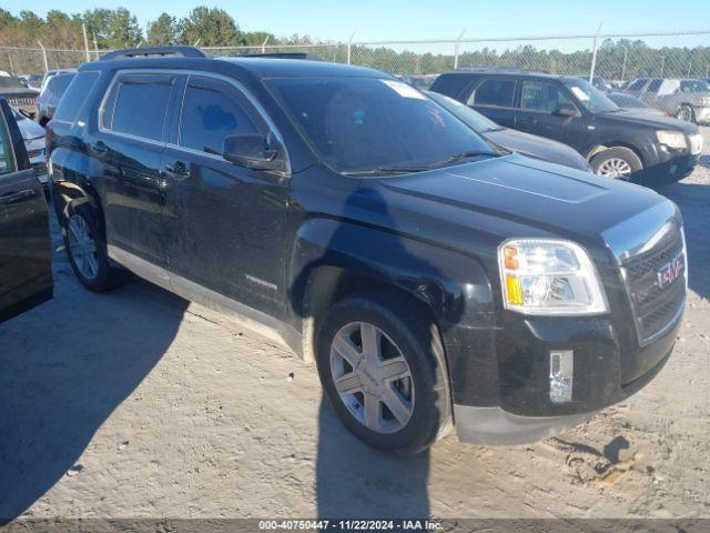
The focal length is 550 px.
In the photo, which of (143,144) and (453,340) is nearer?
(453,340)

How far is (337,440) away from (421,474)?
1.66 feet

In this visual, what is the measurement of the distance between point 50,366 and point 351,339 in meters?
2.23

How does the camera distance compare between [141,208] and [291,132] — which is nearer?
[291,132]

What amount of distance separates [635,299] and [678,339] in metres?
2.13

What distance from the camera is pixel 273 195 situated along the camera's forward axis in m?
3.07

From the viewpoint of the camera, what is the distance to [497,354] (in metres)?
2.36

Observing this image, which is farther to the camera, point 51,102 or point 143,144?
point 51,102

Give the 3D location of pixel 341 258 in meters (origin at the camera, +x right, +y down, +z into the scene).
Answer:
(-0.07, -0.04, 2.74)

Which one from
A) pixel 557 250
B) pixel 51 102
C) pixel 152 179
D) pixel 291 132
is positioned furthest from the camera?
pixel 51 102

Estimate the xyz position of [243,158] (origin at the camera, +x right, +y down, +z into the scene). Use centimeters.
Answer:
(-61, -59, 302)

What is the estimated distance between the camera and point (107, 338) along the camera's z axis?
414 centimetres

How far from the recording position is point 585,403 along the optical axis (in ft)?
7.84

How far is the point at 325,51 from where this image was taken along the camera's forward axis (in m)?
17.0

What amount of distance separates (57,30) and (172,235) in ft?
155

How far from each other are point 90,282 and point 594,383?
14.0 ft

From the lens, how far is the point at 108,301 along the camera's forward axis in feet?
15.7

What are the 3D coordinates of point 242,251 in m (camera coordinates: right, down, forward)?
(-0.67, -0.09, 3.30)

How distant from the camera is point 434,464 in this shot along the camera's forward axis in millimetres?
2848

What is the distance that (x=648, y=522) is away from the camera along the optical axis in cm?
247

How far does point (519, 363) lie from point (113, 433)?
87.8 inches

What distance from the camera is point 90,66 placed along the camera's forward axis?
4785 mm

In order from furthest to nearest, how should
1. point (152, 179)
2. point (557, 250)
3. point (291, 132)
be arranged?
point (152, 179) → point (291, 132) → point (557, 250)
